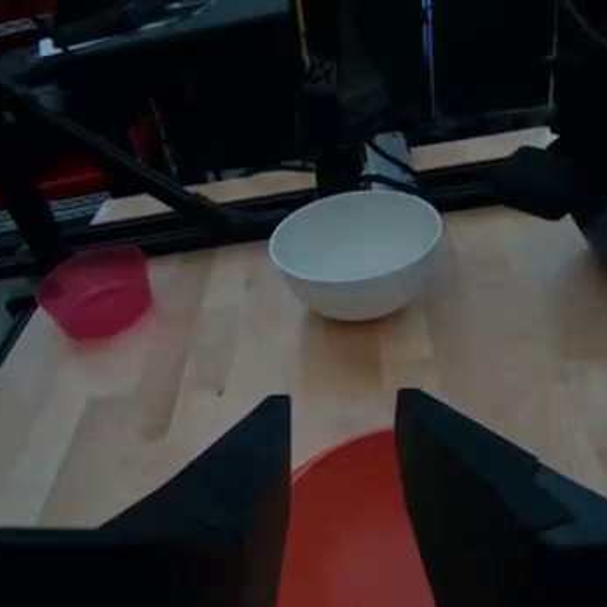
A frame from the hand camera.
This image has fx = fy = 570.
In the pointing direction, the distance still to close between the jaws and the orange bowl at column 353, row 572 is 5.6 inches.
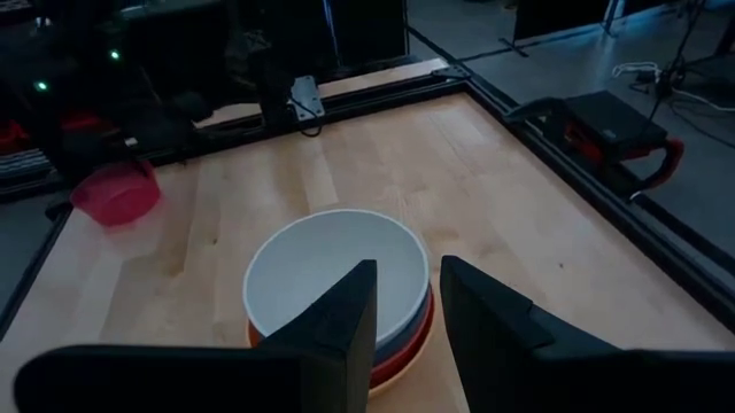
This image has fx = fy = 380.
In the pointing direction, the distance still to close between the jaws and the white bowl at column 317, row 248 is 8.6 inches.
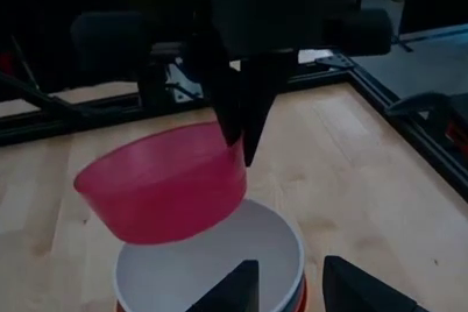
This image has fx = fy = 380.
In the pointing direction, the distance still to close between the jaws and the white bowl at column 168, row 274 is 7.8 inches.
